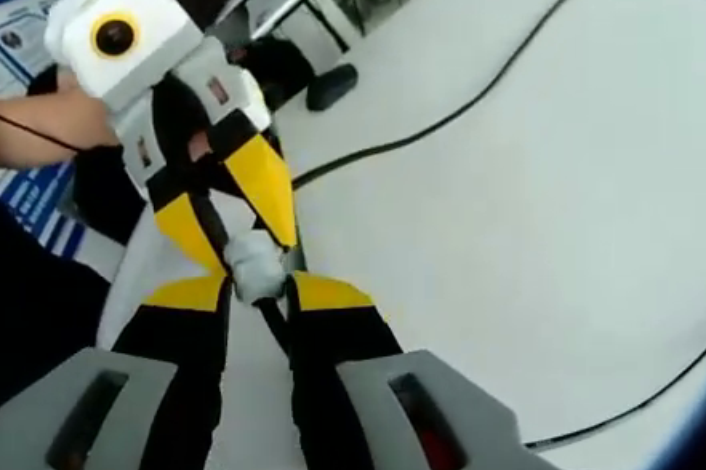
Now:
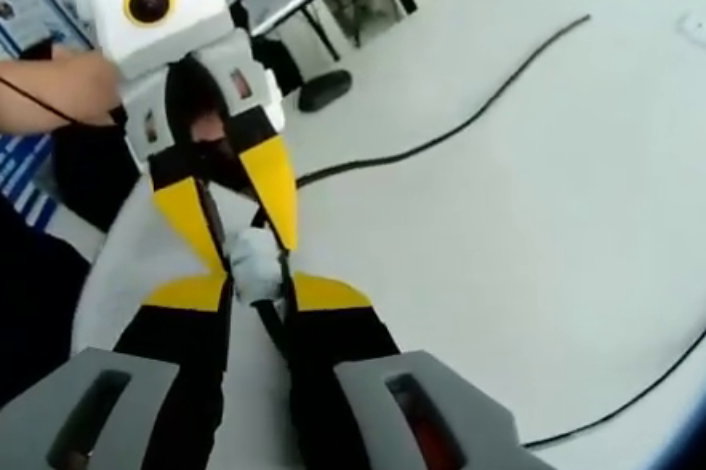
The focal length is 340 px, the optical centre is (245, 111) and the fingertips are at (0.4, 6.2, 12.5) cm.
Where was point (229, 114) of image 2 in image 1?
[211, 122]
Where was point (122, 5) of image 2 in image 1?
[90, 42]
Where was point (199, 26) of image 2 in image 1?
[167, 47]
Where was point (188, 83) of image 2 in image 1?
[171, 102]
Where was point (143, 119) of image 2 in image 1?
[136, 146]
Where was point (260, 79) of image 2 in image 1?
[236, 83]
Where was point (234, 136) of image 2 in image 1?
[216, 142]
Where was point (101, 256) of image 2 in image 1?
[120, 273]
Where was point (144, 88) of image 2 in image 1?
[133, 116]
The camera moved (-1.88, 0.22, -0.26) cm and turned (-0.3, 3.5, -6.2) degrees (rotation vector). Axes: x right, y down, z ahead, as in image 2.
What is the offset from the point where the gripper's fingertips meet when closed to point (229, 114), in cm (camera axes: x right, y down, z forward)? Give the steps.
Same point in image 1: (211, 122)
Lens distortion: small
With the camera's turn undone = (211, 122) rotated by (0.3, -3.5, 6.2) degrees = (189, 115)
Parallax in x = 189 - 229 = -40 px
Pixels from centre = 189 - 245 = -56 px
Depth = (focal length * move right - pixels from centre * move ahead) / parallax = (340 * (-1.88) - (-56) * (-0.26)) / (-40) = (-639.2 - 14.56) / (-40) = -653.76 / (-40) = 16.3 cm
Right of the camera = (x - centre x) * depth / focal length = (229 - 245) * 16.3 / 340 = -0.8 cm
Down from the camera = (y - centre y) * depth / focal length = (114 - 111) * 16.3 / 340 = 0.1 cm
From the fingertips = (right, down, depth) - fingertips = (-0.8, 0.1, 16.3) - (0.4, 6.2, 12.5) = (-1.2, -6.1, 3.8) cm
Would closing now pinch that exact spot? no
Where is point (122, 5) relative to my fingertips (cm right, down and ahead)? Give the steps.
Same point in image 1: (90, 42)
Lens distortion: large, but it has little effect on this depth
With the camera's turn undone = (90, 42) rotated by (0.3, -3.5, 6.2) degrees = (73, 20)
Parallax in x = 73 - 122 = -49 px
Pixels from centre = 73 - 245 = -172 px
Depth = (focal length * move right - pixels from centre * move ahead) / parallax = (340 * (-1.88) - (-172) * (-0.26)) / (-49) = (-639.2 - 44.72) / (-49) = -683.92 / (-49) = 14.0 cm
Right of the camera ~ -5.5 cm
Down from the camera ~ -4.8 cm
From the fingertips = (right, down, depth) - fingertips = (-5.5, -4.8, 14.0) - (0.4, 6.2, 12.5) = (-5.9, -11.0, 1.5) cm
Would closing now pinch that exact spot? no
